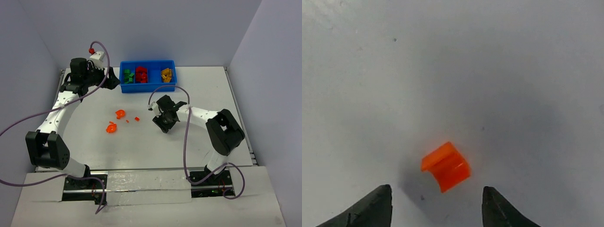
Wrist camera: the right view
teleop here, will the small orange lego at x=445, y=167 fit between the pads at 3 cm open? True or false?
true

